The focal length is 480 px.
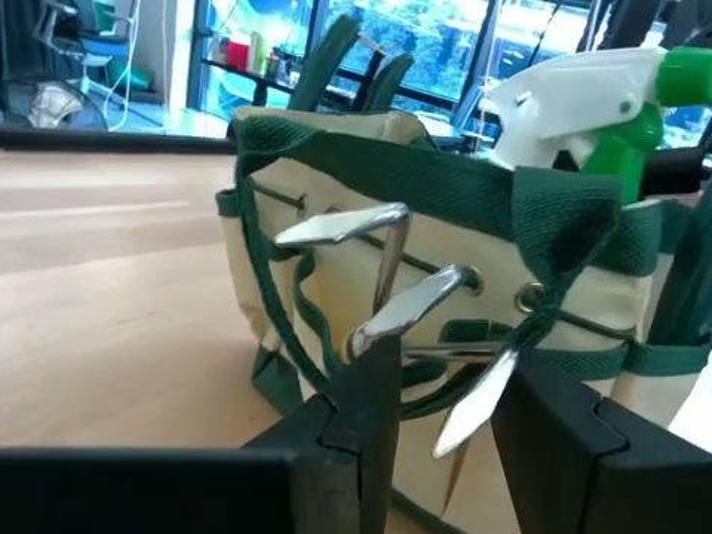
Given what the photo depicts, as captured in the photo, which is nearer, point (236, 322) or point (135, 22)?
point (236, 322)

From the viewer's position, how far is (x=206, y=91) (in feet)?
15.63

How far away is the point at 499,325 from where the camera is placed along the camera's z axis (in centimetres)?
13.5

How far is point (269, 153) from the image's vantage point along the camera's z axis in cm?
16.4

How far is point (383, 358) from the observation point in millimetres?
90

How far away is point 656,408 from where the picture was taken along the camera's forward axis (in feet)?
0.49

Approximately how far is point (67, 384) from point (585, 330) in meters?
0.22

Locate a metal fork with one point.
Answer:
(416, 297)

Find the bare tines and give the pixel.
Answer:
(362, 223)

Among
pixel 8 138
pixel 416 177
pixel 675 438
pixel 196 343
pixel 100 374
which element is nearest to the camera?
pixel 675 438

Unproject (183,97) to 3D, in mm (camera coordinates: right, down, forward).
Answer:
(-1709, -1693, 4952)

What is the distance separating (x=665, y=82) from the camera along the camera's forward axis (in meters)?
0.13

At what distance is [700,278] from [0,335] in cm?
30.6

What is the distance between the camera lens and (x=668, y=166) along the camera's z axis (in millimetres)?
273

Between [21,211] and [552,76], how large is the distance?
1.270 ft

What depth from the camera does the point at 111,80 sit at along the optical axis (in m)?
4.52

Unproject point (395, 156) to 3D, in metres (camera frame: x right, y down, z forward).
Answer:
(0.012, -0.033, 0.146)

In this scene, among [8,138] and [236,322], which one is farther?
[8,138]

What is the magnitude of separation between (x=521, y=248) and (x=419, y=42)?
3.96 meters
